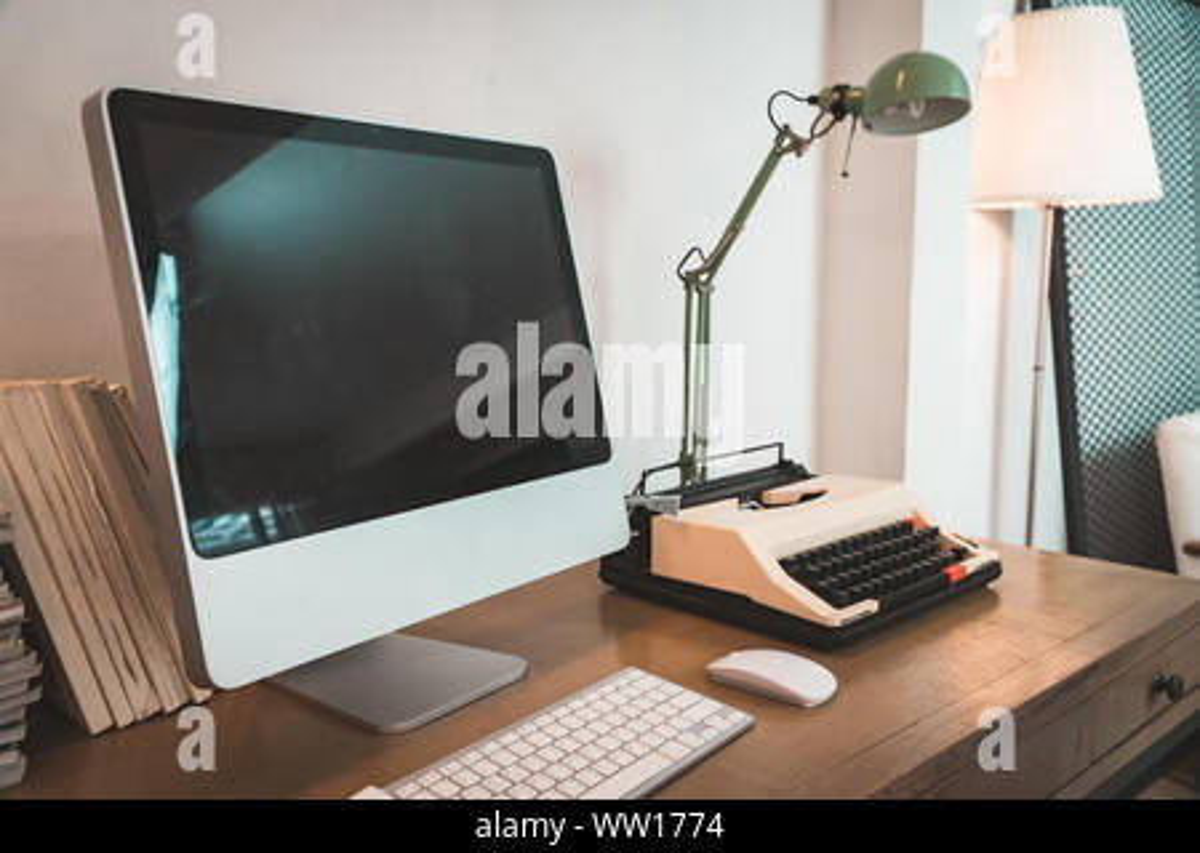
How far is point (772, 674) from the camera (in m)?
0.818
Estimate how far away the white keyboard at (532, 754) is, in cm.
68.9
